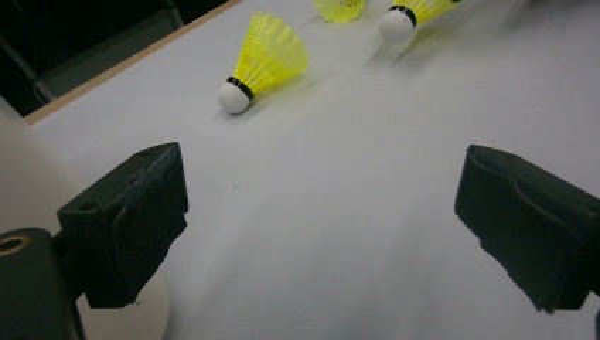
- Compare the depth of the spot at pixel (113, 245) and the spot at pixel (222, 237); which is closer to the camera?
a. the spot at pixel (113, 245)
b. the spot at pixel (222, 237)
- a. the spot at pixel (113, 245)
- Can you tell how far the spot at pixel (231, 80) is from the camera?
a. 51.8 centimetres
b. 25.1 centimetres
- b. 25.1 centimetres
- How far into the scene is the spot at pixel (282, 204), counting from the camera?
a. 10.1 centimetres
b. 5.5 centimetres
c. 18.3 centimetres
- c. 18.3 centimetres
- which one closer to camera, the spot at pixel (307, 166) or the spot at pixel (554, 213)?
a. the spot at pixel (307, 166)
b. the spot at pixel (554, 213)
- b. the spot at pixel (554, 213)
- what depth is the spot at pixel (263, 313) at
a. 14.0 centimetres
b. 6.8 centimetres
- a. 14.0 centimetres
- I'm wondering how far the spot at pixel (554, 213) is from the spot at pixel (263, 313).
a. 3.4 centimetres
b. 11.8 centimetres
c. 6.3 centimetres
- b. 11.8 centimetres
